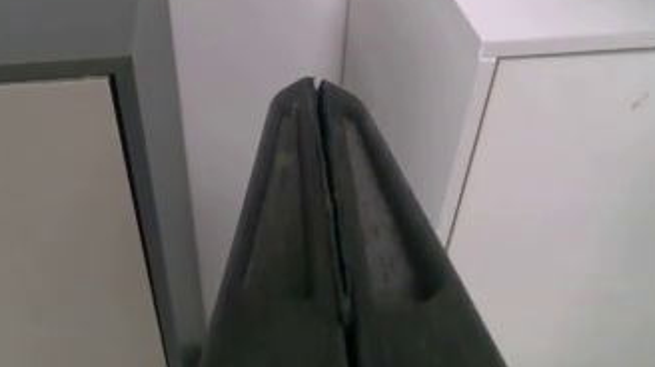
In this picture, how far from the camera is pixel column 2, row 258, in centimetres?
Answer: 37.2 centimetres or so.
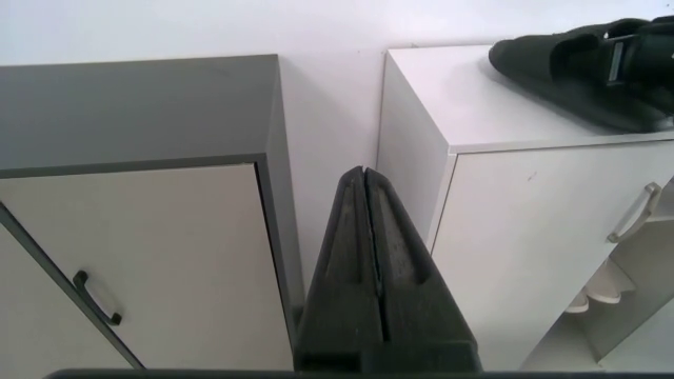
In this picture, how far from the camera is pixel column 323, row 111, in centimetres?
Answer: 59.6 centimetres or so.
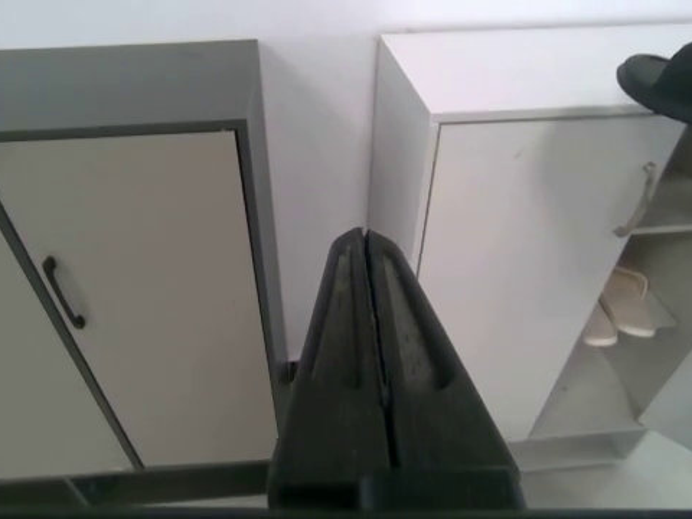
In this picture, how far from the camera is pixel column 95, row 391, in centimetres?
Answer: 59.7 centimetres or so.
